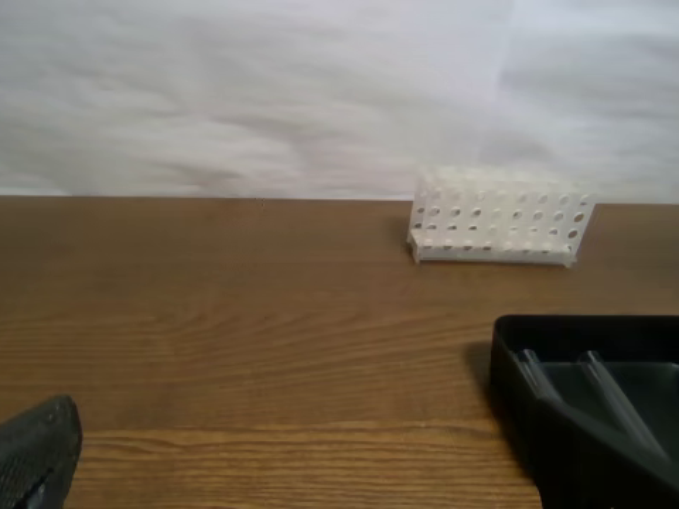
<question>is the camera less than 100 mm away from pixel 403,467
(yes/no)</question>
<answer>No.</answer>
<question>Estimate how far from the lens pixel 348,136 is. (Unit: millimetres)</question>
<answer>605 mm.</answer>
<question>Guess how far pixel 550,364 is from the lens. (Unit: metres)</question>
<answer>0.375 m.</answer>
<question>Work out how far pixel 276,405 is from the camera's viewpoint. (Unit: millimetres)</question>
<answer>319 mm.</answer>
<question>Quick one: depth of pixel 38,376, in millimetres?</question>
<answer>319 mm.</answer>
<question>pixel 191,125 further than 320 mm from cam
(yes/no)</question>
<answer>Yes.</answer>
